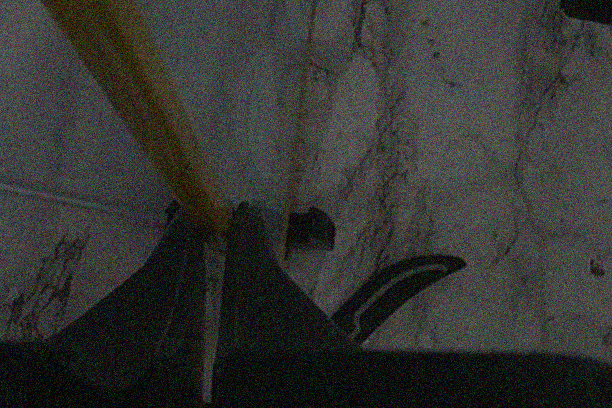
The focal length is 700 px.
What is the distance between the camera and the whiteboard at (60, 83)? Approx. 0.313 m.
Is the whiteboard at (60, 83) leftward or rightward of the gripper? Left.
